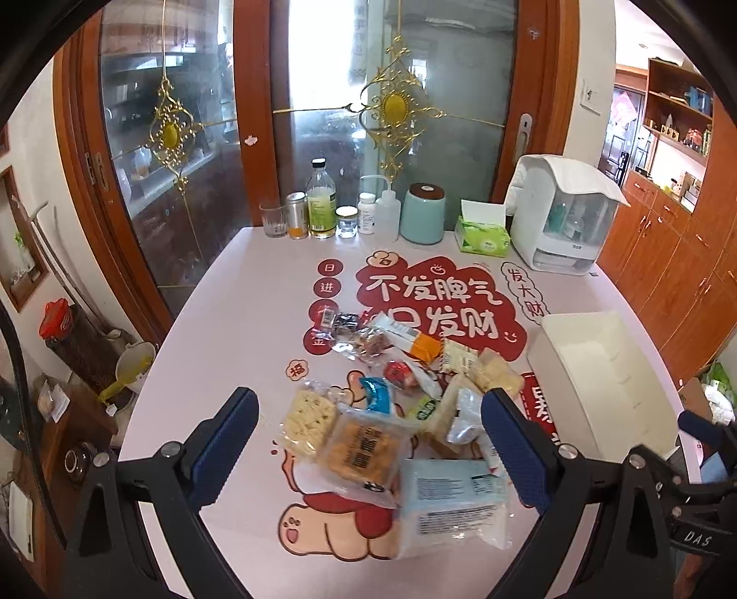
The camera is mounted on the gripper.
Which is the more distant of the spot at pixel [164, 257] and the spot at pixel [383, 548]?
the spot at pixel [164, 257]

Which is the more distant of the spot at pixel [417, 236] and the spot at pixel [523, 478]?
the spot at pixel [417, 236]

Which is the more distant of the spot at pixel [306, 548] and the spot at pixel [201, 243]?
the spot at pixel [201, 243]

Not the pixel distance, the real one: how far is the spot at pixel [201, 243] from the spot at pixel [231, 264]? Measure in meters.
0.353 m

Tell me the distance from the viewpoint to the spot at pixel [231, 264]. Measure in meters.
0.614 m

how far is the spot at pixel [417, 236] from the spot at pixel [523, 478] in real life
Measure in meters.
0.656 m

